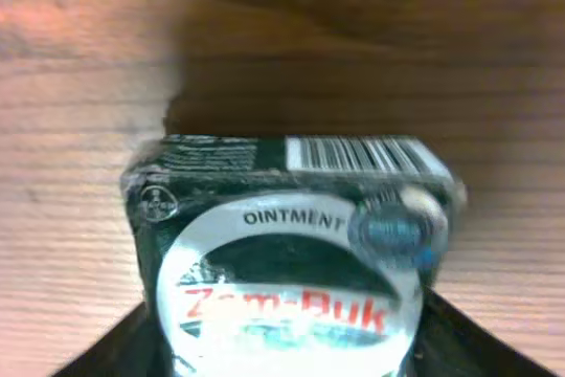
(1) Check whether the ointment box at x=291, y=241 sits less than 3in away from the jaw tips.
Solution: Yes
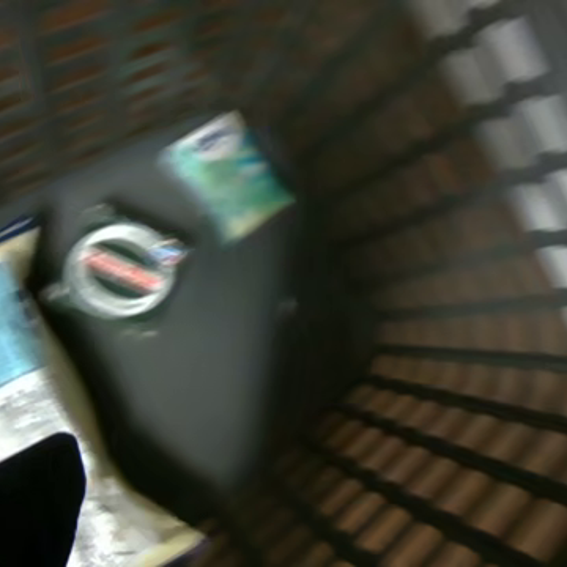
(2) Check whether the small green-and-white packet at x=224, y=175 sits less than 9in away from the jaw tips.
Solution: No
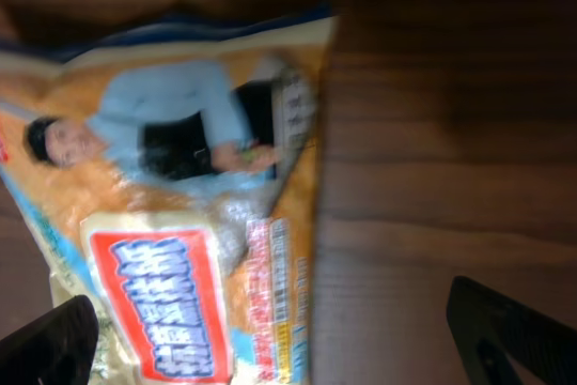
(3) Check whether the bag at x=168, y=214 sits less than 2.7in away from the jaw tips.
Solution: Yes
